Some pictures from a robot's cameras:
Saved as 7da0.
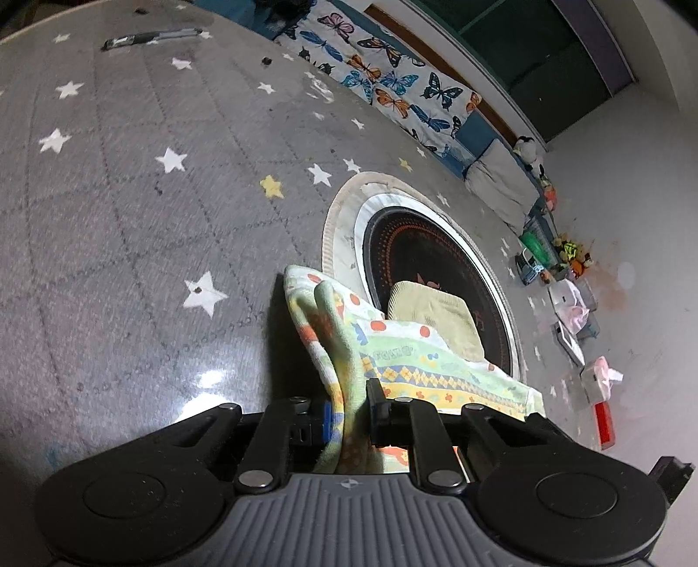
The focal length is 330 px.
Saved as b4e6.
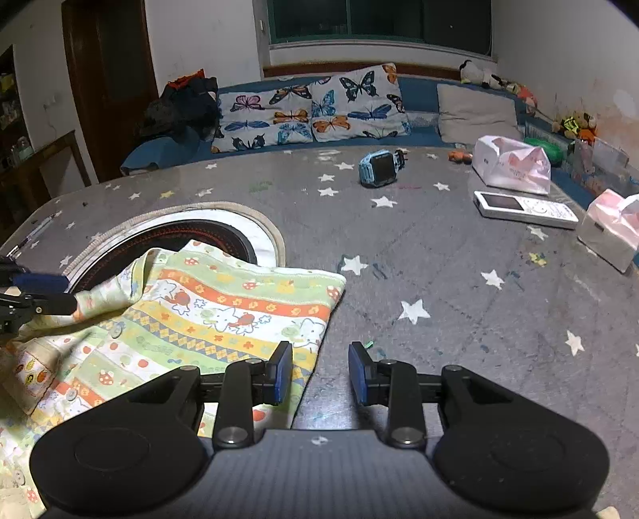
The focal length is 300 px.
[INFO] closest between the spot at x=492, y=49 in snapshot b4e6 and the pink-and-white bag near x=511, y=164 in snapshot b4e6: the pink-and-white bag near x=511, y=164 in snapshot b4e6
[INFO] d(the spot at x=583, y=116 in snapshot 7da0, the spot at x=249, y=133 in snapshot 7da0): 3480 millimeters
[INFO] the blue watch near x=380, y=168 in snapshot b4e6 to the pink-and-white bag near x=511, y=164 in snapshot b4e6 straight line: 204 millimeters
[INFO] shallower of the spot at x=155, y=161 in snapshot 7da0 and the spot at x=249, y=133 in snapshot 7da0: the spot at x=155, y=161 in snapshot 7da0
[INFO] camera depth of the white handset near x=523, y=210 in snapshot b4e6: 292 millimeters
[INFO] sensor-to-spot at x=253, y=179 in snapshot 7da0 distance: 213 millimeters
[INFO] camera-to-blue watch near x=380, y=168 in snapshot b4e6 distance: 356 millimeters
